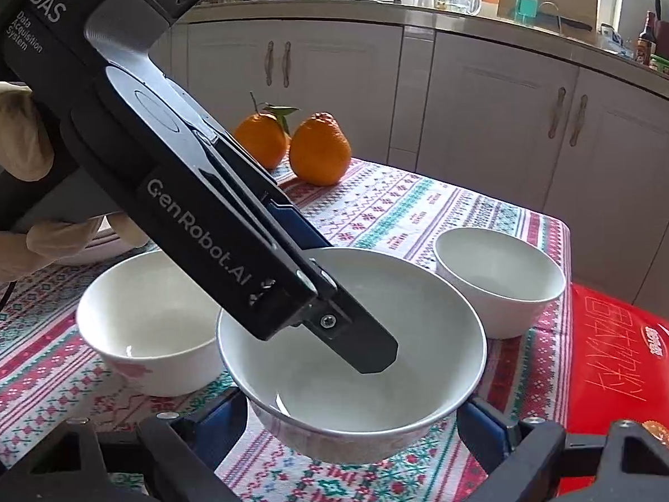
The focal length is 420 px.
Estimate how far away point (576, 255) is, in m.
1.097
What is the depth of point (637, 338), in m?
0.351
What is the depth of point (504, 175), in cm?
106.9
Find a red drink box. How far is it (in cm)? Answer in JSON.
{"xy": [627, 345], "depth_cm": 34.1}
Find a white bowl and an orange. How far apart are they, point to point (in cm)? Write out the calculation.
White bowl: at (508, 279), depth ≈ 35.1 cm
Orange: at (318, 150), depth ≈ 49.7 cm
Offset in the image plane ≈ 24.5 cm
Depth offset = 49.7 − 35.1 = 14.6 cm
Total distance = √(offset in the image plane² + depth offset²) = √(24.5² + 14.6²) = 28.5 cm
